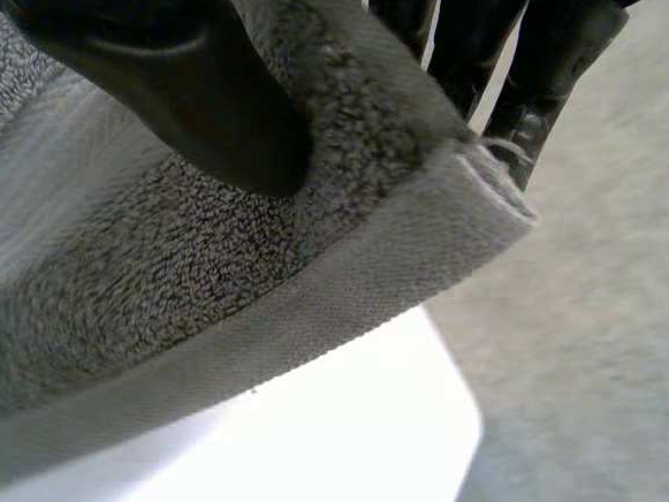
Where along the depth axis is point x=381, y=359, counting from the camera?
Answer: Looking through the camera, point x=381, y=359 is about 23.7 in away.
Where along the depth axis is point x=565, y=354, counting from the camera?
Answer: Looking through the camera, point x=565, y=354 is about 25.5 in away.
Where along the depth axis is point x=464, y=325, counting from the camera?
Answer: Looking through the camera, point x=464, y=325 is about 28.2 in away.
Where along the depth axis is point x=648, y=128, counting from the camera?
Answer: Looking through the camera, point x=648, y=128 is about 21.2 in away.
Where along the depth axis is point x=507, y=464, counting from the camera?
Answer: Looking through the camera, point x=507, y=464 is about 28.7 in away.
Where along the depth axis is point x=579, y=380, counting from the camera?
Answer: Looking through the camera, point x=579, y=380 is about 25.4 in away.
